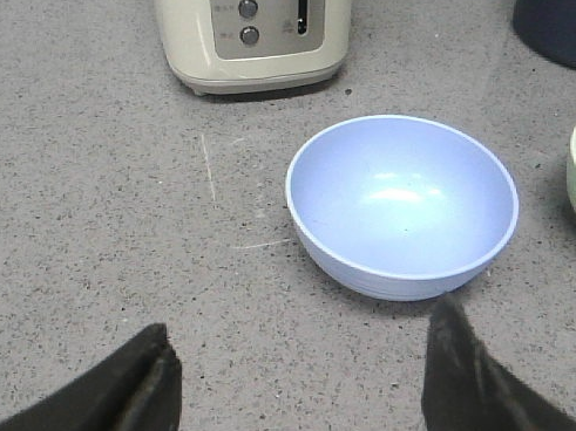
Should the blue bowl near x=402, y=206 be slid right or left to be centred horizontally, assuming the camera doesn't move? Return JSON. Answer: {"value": "left"}
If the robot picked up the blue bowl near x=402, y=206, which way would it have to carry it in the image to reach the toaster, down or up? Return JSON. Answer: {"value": "up"}
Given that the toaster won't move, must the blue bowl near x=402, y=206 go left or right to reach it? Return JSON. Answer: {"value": "left"}
